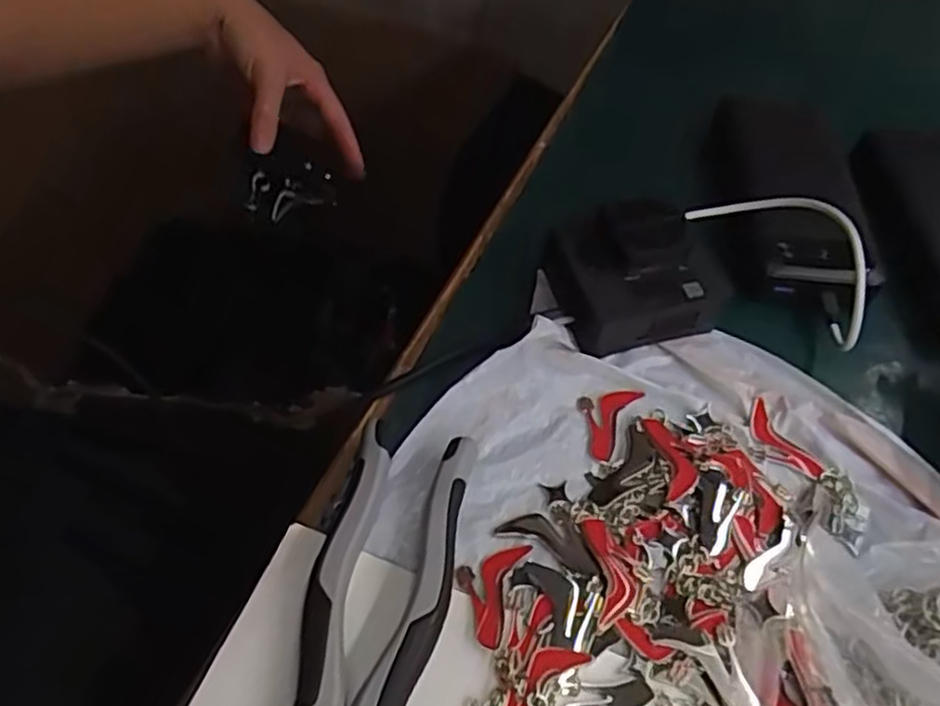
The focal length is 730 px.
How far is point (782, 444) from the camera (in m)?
0.35
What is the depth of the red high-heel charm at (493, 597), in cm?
30.4
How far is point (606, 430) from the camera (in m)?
0.36
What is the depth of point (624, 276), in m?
0.36
